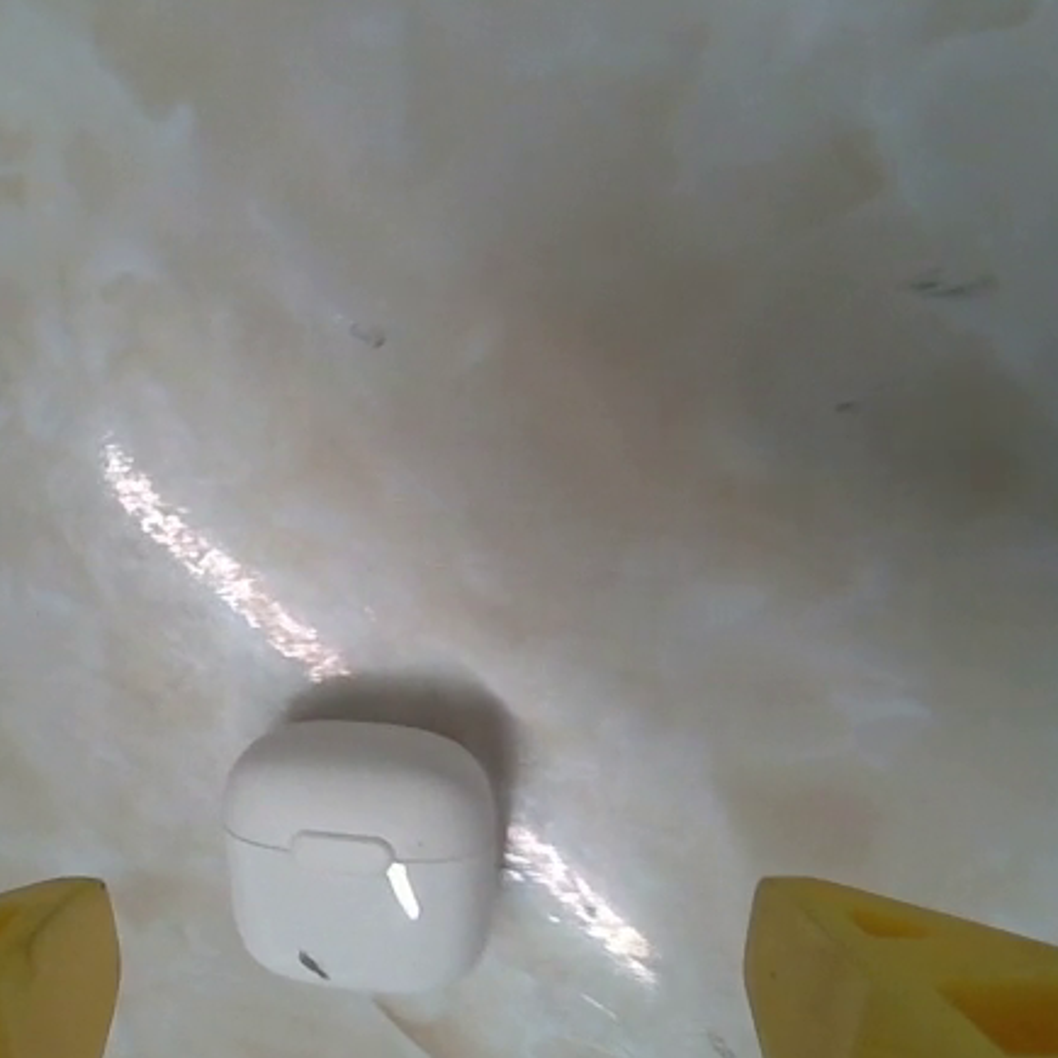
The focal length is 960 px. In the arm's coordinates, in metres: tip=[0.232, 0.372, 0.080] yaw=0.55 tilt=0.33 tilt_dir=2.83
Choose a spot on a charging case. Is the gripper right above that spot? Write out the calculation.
Charging case: pixel (363, 842)
Going straight down, the gripper lands at: (519, 693)
Offset right in the picture: about -0.022 m
Offset up in the picture: about -0.018 m
Picture right, in the arm's axes = (cos(yaw), sin(yaw)) = (cos(0.55), sin(0.55)) = (0.853, 0.523)
Picture up, in the arm's axes = (-sin(yaw), cos(yaw)) = (-0.523, 0.853)
Move = offset right * picture right + offset up * picture up = -0.022 * (0.853, 0.523) + (-0.018) * (-0.523, 0.853) = (-0.009, -0.027) m
Goal = tip + move = (0.232, 0.372) + (-0.009, -0.027) = (0.223, 0.345) m
Distance to move = sqrt((-0.009)^2 + (-0.027)^2) = 0.028 m
Lined up (within 0.02 m)? 0.028 >= 0.02, so no
